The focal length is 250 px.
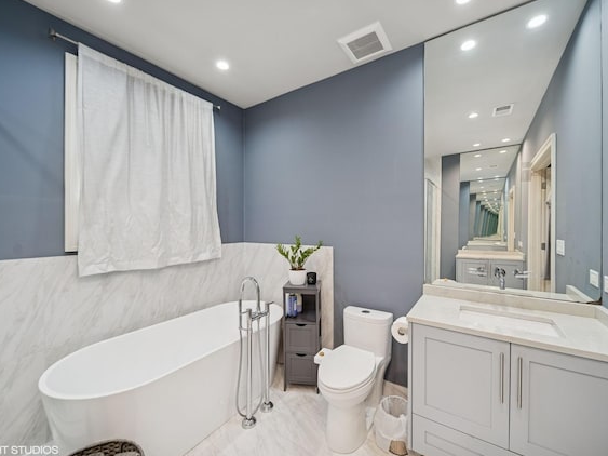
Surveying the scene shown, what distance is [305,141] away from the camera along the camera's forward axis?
257 cm

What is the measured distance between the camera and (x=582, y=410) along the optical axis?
1.01 m

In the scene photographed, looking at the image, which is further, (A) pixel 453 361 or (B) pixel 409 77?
(B) pixel 409 77

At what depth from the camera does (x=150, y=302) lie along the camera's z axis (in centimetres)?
219

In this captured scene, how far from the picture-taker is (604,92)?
48.5 inches

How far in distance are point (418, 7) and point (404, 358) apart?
8.23 ft

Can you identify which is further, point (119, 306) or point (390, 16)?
point (119, 306)

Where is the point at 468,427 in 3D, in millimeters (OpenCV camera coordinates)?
(854, 1032, 1272)

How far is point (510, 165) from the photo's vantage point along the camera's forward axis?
5.57ft

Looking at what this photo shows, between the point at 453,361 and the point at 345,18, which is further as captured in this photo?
the point at 345,18

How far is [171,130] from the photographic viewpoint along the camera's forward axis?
7.62 ft

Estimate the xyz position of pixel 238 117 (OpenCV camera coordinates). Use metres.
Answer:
(-0.76, -1.30, 3.03)

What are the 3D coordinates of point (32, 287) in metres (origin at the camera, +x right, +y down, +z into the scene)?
(-1.68, 0.37, 1.66)

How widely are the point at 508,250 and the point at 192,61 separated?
288 cm

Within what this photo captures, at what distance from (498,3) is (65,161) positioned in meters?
2.98

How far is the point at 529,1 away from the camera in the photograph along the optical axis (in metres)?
1.49

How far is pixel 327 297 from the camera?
7.84 feet

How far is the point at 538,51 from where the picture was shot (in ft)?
5.05

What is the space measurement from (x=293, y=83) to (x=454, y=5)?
142 centimetres

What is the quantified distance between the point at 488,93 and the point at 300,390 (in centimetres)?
273

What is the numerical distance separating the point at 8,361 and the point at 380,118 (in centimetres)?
298
